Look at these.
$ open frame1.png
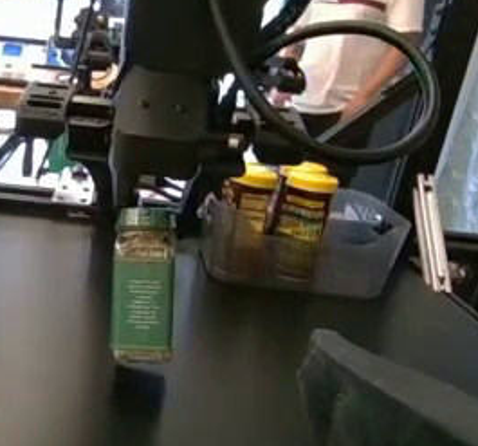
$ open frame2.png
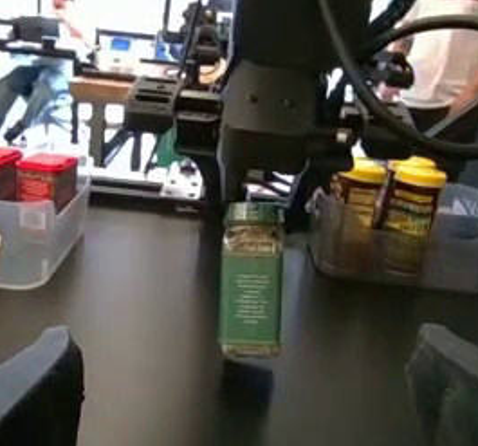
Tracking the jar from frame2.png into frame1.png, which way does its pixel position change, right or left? left
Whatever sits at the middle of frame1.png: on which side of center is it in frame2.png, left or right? right
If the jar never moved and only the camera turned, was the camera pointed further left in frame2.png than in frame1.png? yes
